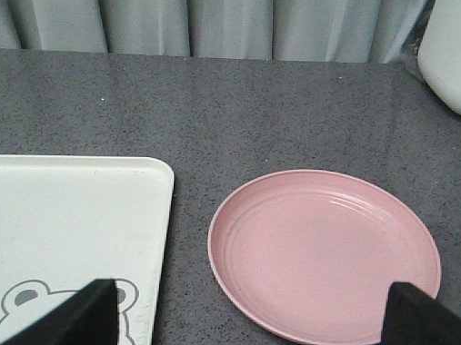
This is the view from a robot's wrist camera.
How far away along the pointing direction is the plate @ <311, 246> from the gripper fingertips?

27.1cm

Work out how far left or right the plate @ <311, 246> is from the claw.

right 5.4cm

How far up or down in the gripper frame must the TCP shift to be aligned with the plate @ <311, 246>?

down 11.7cm

